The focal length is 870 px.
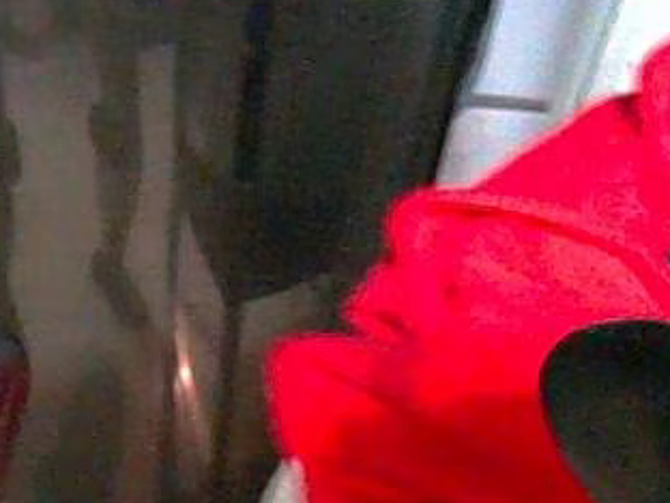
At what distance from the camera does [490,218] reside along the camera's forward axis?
21.1 centimetres

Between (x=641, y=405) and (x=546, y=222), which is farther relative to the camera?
(x=546, y=222)

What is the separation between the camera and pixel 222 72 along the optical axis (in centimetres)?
53.9

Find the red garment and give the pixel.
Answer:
(510,379)

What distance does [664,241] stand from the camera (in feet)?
0.762

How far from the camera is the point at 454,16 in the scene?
20.96 inches

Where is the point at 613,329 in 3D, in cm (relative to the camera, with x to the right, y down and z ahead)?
(3.1, 0.9, 10.1)

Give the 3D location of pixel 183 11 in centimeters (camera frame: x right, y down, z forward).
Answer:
(-9.0, -14.1, 51.6)

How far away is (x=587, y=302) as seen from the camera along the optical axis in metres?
0.200

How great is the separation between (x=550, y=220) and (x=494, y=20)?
1.174 ft

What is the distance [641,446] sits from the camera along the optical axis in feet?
0.303

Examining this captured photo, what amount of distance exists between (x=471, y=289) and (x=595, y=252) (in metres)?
0.028

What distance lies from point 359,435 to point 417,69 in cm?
38.6

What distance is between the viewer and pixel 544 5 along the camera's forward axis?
1.743 feet

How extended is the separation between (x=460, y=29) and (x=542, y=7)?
0.153 feet

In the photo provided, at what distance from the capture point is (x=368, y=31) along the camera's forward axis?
0.533m
